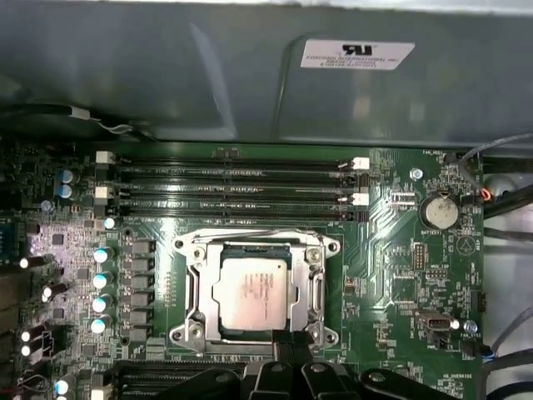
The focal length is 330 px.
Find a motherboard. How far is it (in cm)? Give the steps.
Pixel: (163, 254)
Edge pixels: (242, 145), (242, 369)
Span in the image = 369 - 145 = 224 px
Actual span ~ 13.7 cm
Distance from the camera = focal length * actual span / span in the image = 330 * 13.7 / 224 = 20.2 cm
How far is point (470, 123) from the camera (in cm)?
16.2
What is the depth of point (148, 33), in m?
0.092
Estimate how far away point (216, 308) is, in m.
0.194
